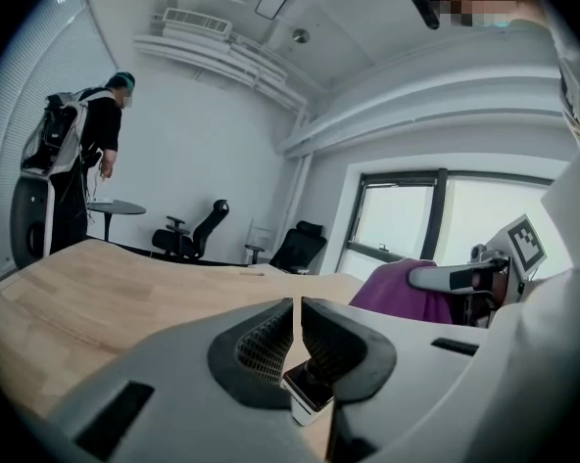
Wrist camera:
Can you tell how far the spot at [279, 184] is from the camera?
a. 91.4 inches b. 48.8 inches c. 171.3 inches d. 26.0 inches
a.
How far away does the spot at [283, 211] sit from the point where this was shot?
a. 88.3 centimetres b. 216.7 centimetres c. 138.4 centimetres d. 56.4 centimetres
b.
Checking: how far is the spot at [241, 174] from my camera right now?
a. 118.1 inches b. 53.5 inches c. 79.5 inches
c.
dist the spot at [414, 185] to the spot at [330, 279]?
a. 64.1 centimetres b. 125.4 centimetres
b.
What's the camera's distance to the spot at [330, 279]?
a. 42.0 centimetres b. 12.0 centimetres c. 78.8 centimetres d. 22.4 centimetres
c.
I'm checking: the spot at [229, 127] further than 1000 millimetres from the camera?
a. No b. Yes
b.
